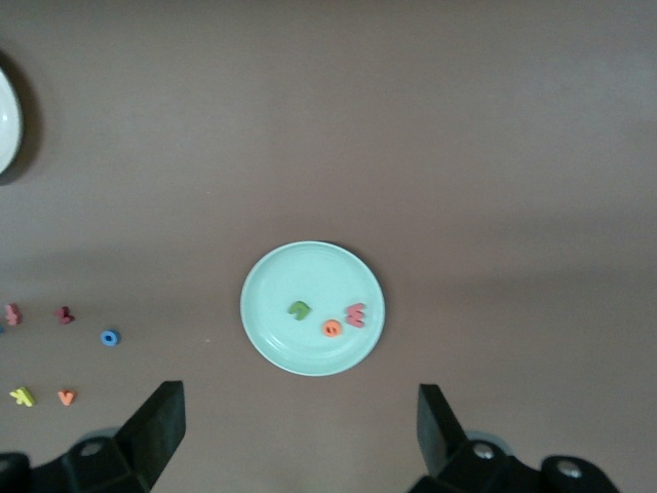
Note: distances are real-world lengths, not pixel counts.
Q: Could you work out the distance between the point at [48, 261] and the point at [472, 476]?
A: 0.676 m.
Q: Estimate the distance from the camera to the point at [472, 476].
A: 0.095 m.
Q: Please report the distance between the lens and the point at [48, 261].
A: 0.591 m.
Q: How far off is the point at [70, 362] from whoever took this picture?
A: 0.627 m.
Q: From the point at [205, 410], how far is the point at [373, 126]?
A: 0.499 m.
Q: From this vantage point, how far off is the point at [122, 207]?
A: 0.563 m.
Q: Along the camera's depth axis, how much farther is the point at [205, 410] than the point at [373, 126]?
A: 0.116 m.
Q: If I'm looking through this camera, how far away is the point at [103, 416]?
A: 0.645 m.
